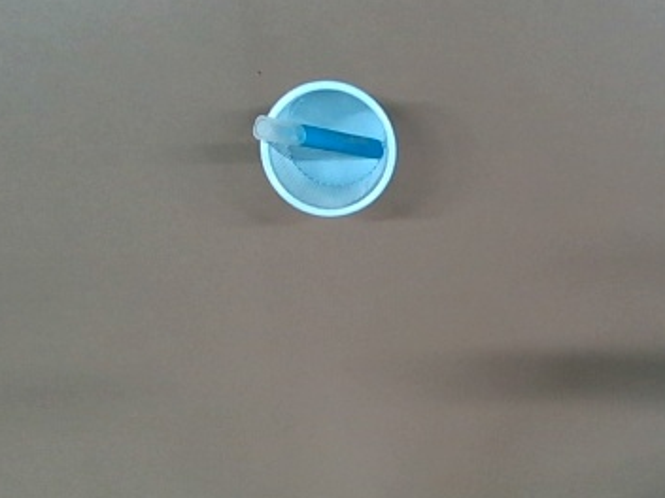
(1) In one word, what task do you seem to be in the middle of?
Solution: Unclear
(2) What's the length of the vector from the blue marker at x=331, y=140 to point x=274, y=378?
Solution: About 9.0 in apart.
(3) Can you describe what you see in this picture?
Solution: I see a round white container from above, with a blue stick-like object that has a clear end leaning inside it, on a plain brownish-grey surface.
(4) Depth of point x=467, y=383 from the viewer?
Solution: It's roughly 25.1 in from the lens.
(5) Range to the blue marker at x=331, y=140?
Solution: 21.0 in, roughly.
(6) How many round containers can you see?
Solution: I can see one round container.
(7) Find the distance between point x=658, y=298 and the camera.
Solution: About 23.8 in from the camera.
